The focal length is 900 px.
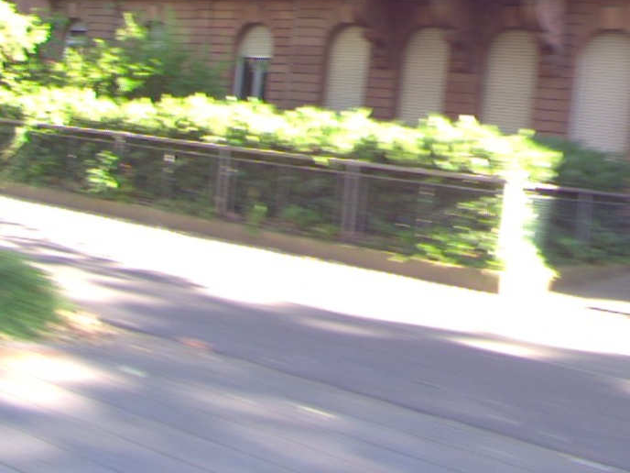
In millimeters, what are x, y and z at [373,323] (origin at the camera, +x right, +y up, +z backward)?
(541, -750, -8194)

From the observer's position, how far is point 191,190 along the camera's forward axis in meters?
14.0

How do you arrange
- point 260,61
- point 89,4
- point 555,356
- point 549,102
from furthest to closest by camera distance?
1. point 89,4
2. point 260,61
3. point 549,102
4. point 555,356

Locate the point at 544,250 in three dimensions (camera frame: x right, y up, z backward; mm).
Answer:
(3193, -192, -12310)

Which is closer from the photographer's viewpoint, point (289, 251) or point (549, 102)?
point (289, 251)

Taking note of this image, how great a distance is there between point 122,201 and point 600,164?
743cm

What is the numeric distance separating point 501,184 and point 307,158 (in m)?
2.92

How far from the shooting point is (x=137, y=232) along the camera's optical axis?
42.9 feet

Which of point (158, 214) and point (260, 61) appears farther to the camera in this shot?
point (260, 61)

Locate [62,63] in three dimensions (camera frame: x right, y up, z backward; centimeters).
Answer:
(-555, 372, -2084)

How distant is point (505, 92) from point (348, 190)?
6.09 meters

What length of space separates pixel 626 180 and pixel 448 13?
193 inches

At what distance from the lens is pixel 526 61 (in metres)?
16.7

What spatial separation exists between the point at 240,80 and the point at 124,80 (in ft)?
16.3

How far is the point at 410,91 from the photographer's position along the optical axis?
60.3ft

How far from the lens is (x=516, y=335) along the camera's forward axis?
27.2 ft

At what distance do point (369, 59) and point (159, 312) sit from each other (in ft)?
39.2

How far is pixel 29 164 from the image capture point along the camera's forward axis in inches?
630

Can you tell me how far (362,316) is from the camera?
27.6 feet

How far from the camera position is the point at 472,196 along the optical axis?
35.9 feet

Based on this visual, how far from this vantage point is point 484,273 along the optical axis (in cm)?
1042

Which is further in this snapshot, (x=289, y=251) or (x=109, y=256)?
(x=289, y=251)

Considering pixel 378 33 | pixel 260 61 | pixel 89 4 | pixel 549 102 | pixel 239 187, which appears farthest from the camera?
pixel 89 4
